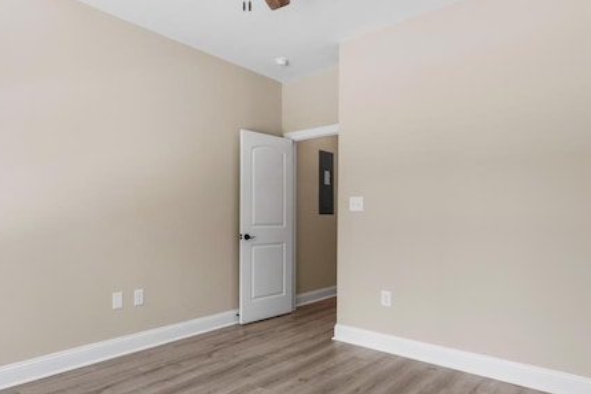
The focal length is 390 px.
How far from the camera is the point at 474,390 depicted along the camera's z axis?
103 inches

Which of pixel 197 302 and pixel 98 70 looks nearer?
pixel 98 70

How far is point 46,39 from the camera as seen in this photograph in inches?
102

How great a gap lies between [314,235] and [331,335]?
1.66 metres

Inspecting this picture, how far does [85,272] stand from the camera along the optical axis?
2.74 meters

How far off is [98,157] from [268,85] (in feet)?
7.32

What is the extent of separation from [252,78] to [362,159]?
5.22ft

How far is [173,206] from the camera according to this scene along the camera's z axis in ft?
11.2

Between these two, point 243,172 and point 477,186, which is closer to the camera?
point 477,186

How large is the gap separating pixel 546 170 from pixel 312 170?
2.77 metres

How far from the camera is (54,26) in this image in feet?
8.65

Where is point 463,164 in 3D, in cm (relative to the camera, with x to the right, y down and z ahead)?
(119, -23, 306)

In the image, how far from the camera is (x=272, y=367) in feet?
9.23

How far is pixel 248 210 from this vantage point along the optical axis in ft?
13.1

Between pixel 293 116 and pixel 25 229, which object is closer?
pixel 25 229

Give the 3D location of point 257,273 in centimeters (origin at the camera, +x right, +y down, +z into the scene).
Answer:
(-41, 81, 407)

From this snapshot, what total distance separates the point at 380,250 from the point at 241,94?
2127mm

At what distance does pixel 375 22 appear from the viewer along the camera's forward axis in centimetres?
337

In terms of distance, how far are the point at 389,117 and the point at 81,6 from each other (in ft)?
8.30

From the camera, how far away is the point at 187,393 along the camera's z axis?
7.65 ft

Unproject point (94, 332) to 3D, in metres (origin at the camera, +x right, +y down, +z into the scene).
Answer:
(-1.53, 1.03, 2.77)

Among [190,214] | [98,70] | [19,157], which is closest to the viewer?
[19,157]

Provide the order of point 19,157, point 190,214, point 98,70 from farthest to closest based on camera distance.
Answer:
point 190,214 > point 98,70 > point 19,157
